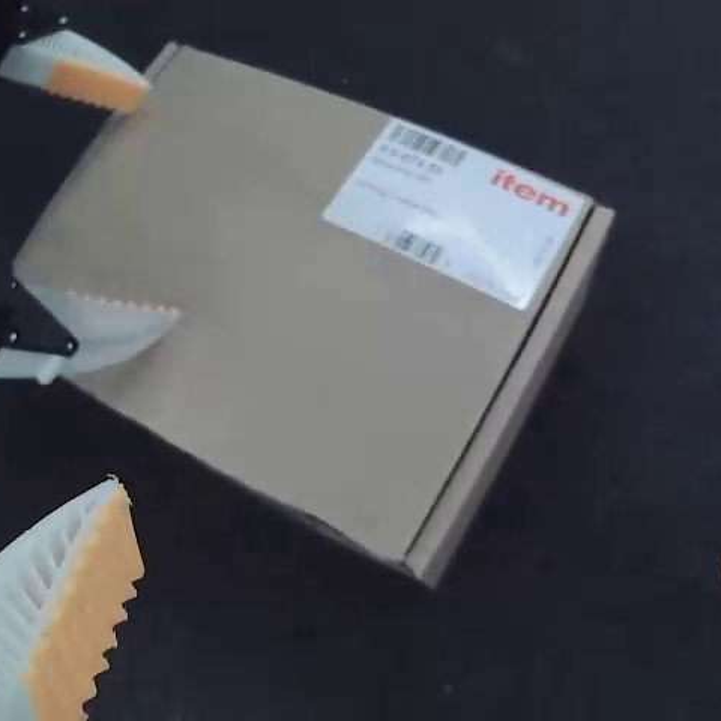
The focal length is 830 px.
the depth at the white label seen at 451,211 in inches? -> About 9.6 in
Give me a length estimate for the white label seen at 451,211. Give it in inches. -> About 2.7 in
